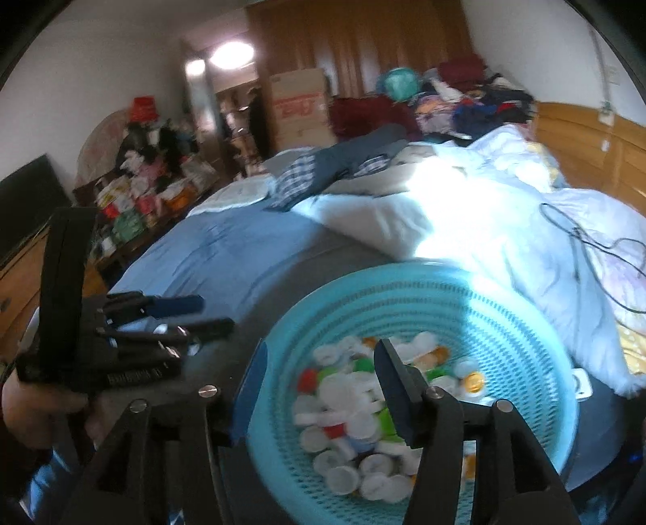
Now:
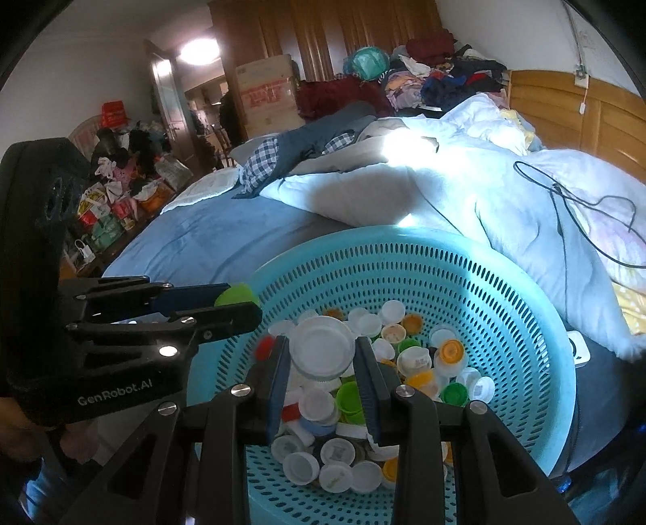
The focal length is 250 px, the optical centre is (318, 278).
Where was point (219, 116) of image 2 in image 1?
[248, 121]
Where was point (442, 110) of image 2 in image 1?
[471, 138]
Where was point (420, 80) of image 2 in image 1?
[450, 105]
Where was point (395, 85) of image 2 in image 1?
[426, 109]
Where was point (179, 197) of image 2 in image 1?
[206, 201]
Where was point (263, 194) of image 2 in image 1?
[295, 210]
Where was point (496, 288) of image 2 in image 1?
[515, 326]
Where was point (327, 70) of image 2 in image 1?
[358, 87]
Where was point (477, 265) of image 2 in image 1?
[500, 305]
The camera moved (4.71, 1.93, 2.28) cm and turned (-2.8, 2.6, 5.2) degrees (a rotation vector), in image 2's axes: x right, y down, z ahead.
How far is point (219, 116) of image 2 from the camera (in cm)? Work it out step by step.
Same point in image 1: (248, 121)
Lens distortion: too large to triangulate
Estimated depth ≈ 238.4 cm
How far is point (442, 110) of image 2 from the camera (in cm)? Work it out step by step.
Same point in image 1: (471, 138)
Lens distortion: too large to triangulate
Estimated depth ≈ 102.7 cm
